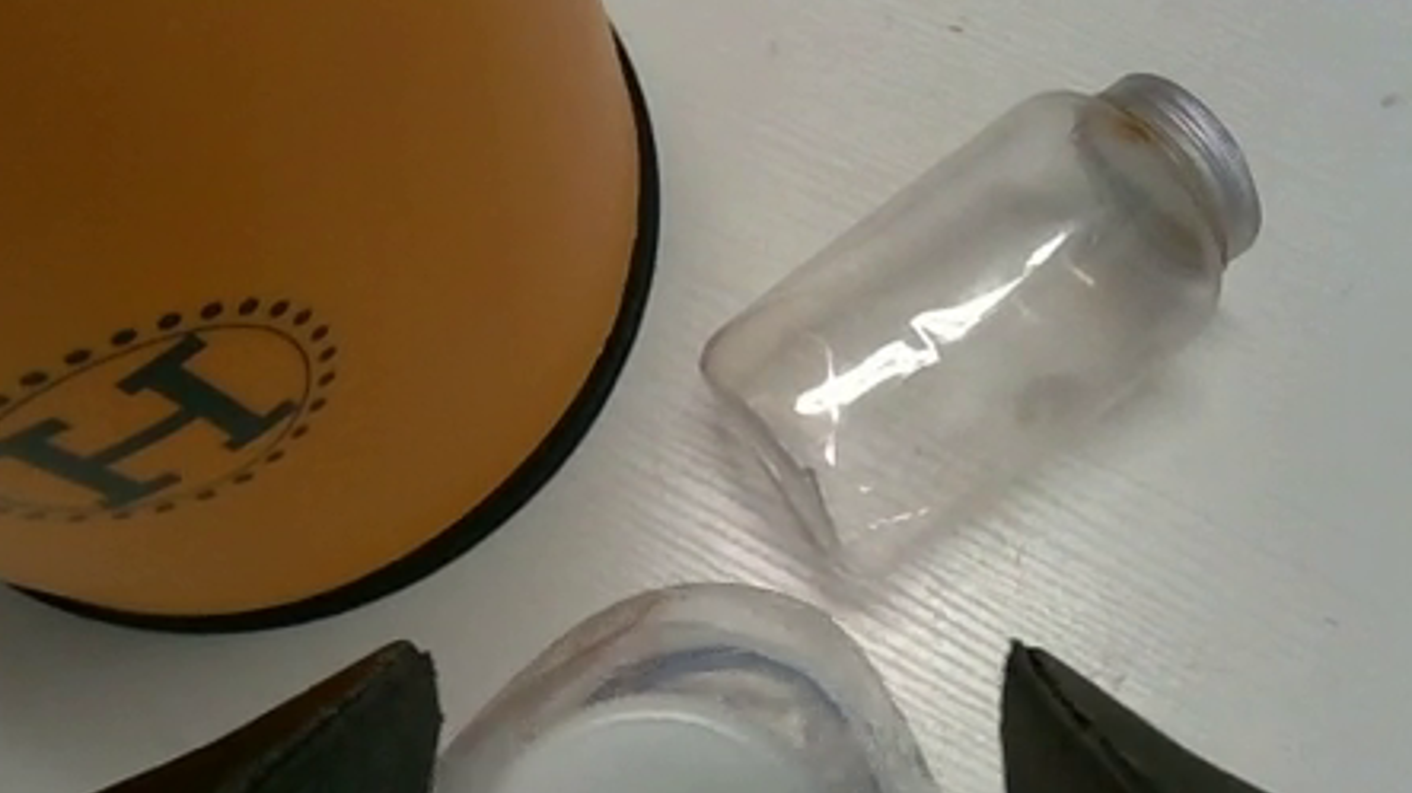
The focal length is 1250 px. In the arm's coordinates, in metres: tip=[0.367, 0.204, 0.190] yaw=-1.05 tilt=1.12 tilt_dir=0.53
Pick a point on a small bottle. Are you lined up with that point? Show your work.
Small bottle: pixel (954, 342)
Where the gripper would land if lowered straight down: (765, 762)
Offset right in the picture ≈ 0.045 m
Offset up in the picture ≈ 0.093 m
Picture right, in the arm's axes = (cos(yaw), sin(yaw)) = (cos(-1.05), sin(-1.05)) = (0.498, -0.867)
Picture up, in the arm's axes = (-sin(yaw), cos(yaw)) = (0.867, 0.498)
Move = offset right · picture right + offset up · picture up = 0.045 · (0.498, -0.867) + 0.093 · (0.867, 0.498) = (0.103, 0.007) m
Goal = tip + move = (0.367, 0.204) + (0.103, 0.007) = (0.470, 0.211) m
Distance to move = √(0.103² + 0.007²) = 0.103 m
Lined up (within 0.02 m)? 0.103 ≥ 0.02, so no
